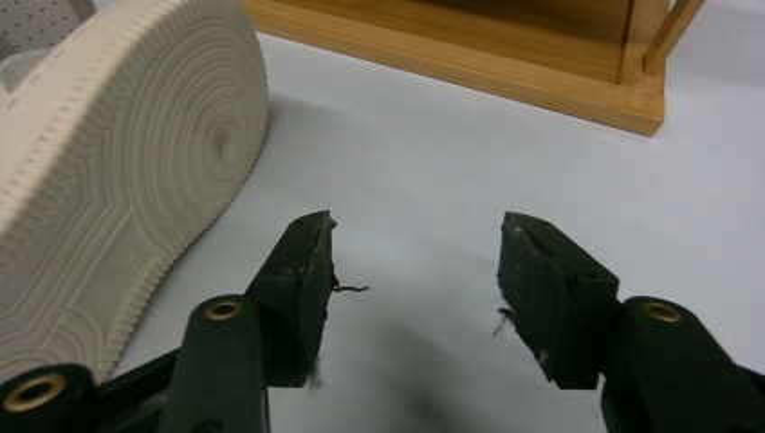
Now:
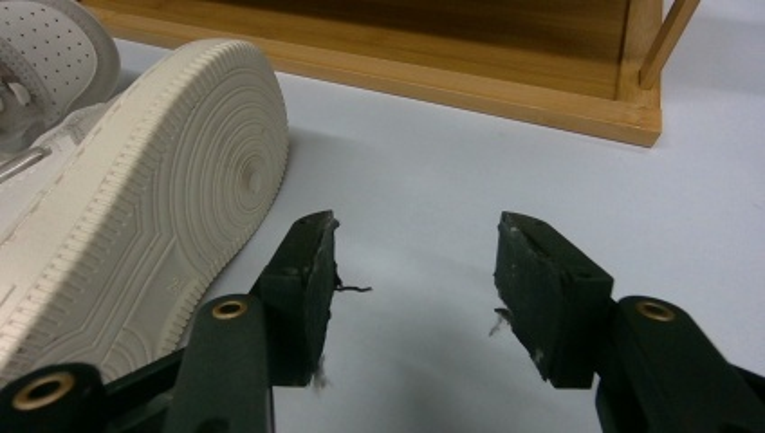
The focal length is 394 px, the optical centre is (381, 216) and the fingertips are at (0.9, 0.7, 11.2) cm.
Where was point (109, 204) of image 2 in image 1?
[47, 166]
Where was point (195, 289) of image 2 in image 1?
[157, 266]
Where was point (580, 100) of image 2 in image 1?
[581, 82]
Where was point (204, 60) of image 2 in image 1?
[170, 4]
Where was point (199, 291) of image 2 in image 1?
[161, 268]
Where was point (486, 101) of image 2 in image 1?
[483, 78]
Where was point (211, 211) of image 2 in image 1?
[177, 181]
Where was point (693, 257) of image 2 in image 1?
[691, 253]
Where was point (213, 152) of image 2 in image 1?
[180, 113]
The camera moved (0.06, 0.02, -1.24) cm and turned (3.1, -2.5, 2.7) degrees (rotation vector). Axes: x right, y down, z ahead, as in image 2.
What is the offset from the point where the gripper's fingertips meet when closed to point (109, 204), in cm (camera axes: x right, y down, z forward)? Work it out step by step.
Match in image 1: (47, 166)
Lens distortion: small
Corrected for the turn = (47, 166) rotated by (-3.1, 2.5, -2.7) degrees = (75, 204)
Shift in x = 75 - 109 = -34 px
Pixels from centre = 75 - 381 = -306 px
Depth = (focal length * move right - pixels from centre * move ahead) / shift = (394 * 0.06 - (-306) * (-1.24)) / (-34) = (23.64 - 379.44) / (-34) = -355.8 / (-34) = 10.5 cm
Right of the camera = (x - centre x) * depth / focal length = (109 - 381) * 10.5 / 394 = -7.2 cm
Down from the camera = (y - centre y) * depth / focal length = (204 - 216) * 10.5 / 394 = -0.3 cm
From the fingertips = (right, down, depth) - fingertips = (-7.2, -0.3, 10.5) - (0.9, 0.7, 11.2) = (-8.1, -1.0, -0.7) cm
Would closing now pinch that exact spot? no
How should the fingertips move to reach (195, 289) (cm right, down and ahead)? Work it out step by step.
Match in image 1: (157, 266)
Lens distortion: small
Corrected for the turn = (157, 266) rotated by (-3.1, 2.5, -2.7) degrees = (180, 296)
Shift in x = 180 - 195 = -15 px
Pixels from centre = 180 - 381 = -201 px
Depth = (focal length * move right - pixels from centre * move ahead) / shift = (394 * 0.06 - (-201) * (-1.24)) / (-15) = (23.64 - 249.24) / (-15) = -225.6 / (-15) = 15.0 cm
Right of the camera = (x - centre x) * depth / focal length = (195 - 381) * 15.0 / 394 = -7.1 cm
Down from the camera = (y - centre y) * depth / focal length = (289 - 216) * 15.0 / 394 = 2.8 cm
From the fingertips = (right, down, depth) - fingertips = (-7.1, 2.8, 15.0) - (0.9, 0.7, 11.2) = (-8.0, 2.1, 3.8) cm
Would closing now pinch that exact spot? no
